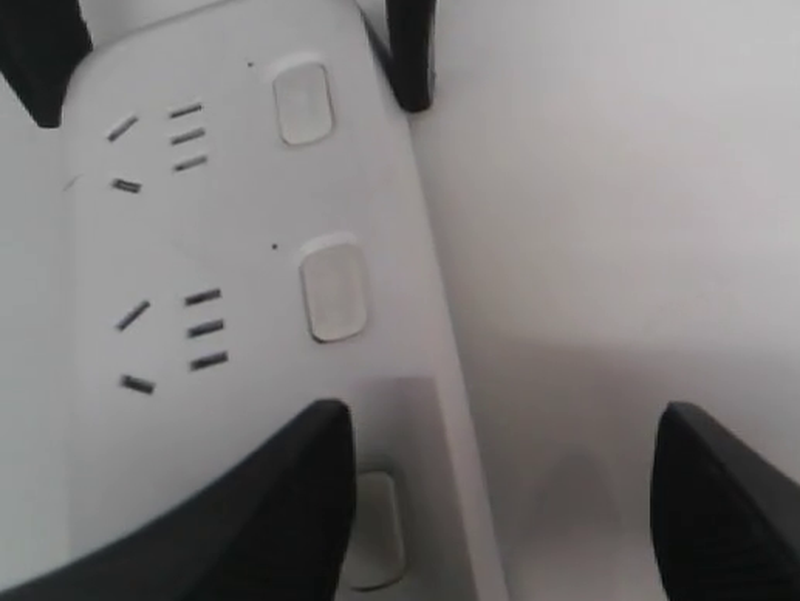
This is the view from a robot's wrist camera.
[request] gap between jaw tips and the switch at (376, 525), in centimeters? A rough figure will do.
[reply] ~2 cm
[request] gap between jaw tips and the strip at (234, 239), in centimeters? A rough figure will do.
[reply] ~7 cm
